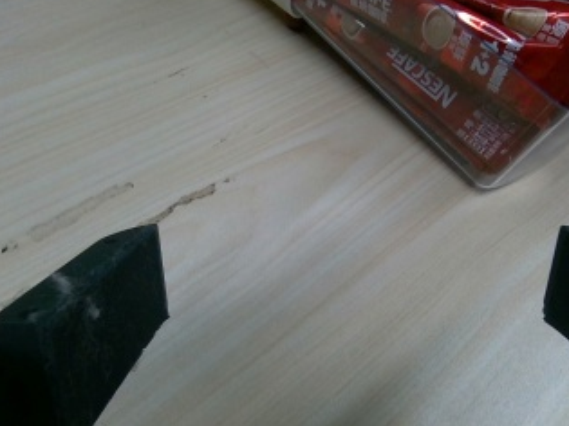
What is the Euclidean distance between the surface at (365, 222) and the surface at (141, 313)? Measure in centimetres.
They're about 11.2 cm apart.

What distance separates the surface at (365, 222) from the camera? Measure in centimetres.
Roughly 17.1 cm from the viewpoint.

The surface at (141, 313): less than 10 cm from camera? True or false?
true

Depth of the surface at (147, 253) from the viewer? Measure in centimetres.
Somewhere near 8.2 cm.

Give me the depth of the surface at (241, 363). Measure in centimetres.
14.3 cm from the camera.

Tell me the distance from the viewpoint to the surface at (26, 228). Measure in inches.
The camera is 6.9 in from the surface at (26, 228).

